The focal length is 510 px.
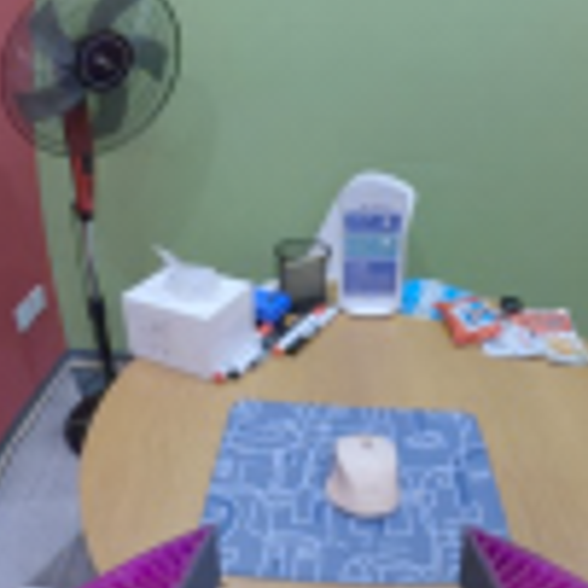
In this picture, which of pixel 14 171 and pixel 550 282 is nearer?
pixel 14 171

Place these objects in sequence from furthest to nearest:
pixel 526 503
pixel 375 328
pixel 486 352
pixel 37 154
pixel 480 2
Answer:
1. pixel 37 154
2. pixel 480 2
3. pixel 375 328
4. pixel 486 352
5. pixel 526 503

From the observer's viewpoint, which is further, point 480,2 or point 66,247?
point 66,247

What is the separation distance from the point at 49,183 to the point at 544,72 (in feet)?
5.417

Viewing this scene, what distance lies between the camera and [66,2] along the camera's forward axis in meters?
0.903

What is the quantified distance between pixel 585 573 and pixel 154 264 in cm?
157.9

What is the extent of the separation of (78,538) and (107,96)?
1.141 metres

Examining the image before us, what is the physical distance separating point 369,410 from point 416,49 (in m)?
1.153

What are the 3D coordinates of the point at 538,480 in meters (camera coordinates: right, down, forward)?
(0.270, 0.203, 0.492)

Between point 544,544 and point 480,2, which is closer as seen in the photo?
point 544,544

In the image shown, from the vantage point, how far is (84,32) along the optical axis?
95.7 cm

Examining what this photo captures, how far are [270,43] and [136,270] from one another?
2.875 feet

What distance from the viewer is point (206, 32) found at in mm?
1359

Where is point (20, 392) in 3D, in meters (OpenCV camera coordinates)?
(-0.967, 0.318, 1.577)

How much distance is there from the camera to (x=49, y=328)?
1.780 m

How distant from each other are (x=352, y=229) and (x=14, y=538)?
124.5 centimetres

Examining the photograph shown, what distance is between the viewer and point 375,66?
53.78 inches

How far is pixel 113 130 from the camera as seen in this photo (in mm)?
1133

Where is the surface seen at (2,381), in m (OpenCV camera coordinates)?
(-0.976, 0.260, 1.477)

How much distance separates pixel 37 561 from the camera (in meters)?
1.106

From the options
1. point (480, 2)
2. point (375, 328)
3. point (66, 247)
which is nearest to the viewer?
point (375, 328)

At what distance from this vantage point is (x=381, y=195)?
4.131 ft

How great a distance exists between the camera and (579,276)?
1572 millimetres
